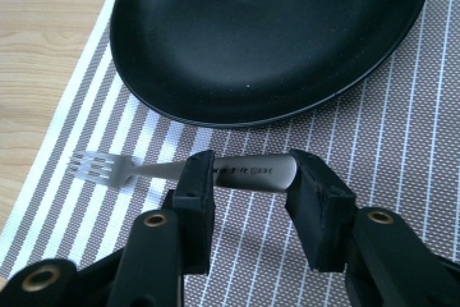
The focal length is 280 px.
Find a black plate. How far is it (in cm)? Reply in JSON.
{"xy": [231, 64], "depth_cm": 19.3}
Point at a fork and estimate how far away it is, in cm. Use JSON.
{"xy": [263, 173], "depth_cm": 9.8}
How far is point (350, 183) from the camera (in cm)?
15.4
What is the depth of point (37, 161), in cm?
22.9
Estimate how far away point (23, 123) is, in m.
0.248
